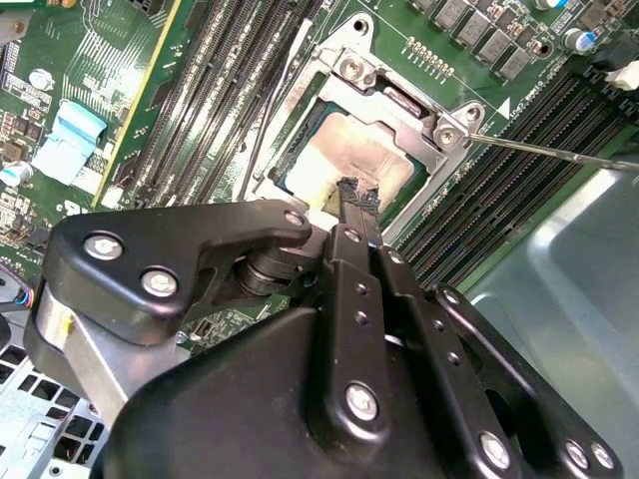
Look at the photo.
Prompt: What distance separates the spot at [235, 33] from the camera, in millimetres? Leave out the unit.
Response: 141

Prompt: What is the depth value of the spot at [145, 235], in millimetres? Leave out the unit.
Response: 79

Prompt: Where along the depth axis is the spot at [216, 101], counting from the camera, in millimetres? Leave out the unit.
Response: 153

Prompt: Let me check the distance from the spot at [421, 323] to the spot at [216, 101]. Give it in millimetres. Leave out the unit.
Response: 115

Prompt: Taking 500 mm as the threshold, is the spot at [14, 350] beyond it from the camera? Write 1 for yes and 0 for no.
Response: 0

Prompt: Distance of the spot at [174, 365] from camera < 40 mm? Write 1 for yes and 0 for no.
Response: 0

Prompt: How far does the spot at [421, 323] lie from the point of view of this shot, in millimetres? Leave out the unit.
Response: 92

